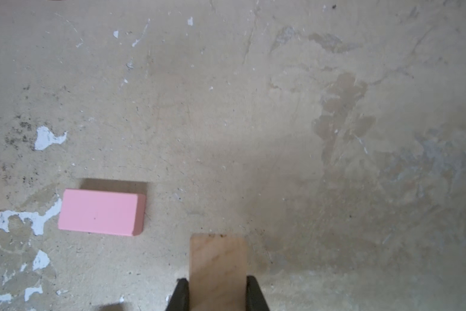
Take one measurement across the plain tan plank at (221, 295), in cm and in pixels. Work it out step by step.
Physical size ~ 2.2 cm
Opposite edges: (189, 295), (245, 295)
Size in pixels = 245 - 189 = 56 px
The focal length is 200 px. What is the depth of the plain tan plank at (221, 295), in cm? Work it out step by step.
Depth = focal length * physical size / size in pixels = 200 * 2.2 / 56 = 7.9 cm
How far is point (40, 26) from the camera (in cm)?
20.0
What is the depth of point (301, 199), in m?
0.155
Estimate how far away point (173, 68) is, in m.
0.181
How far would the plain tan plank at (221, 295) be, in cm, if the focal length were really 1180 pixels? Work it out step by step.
Depth = focal length * physical size / size in pixels = 1180 * 2.2 / 56 = 46.4 cm
